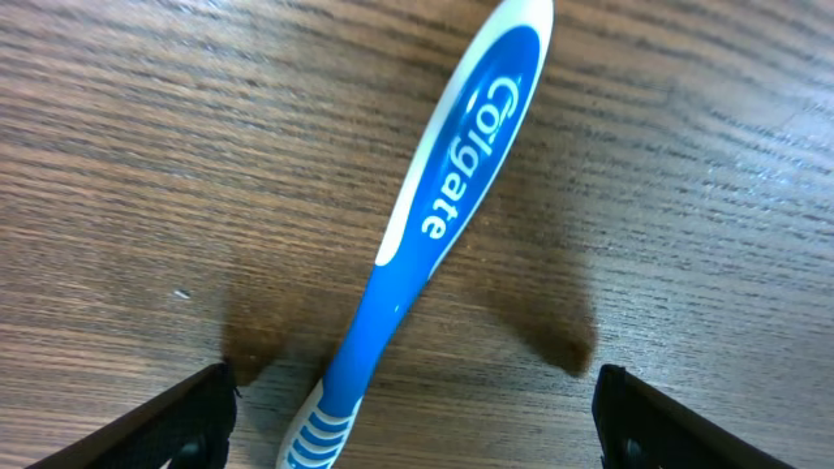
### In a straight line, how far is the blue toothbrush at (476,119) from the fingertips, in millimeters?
61 millimeters away.

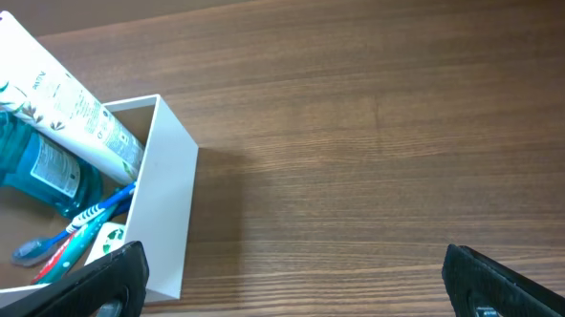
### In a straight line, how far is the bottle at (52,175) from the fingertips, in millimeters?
342 millimeters away.

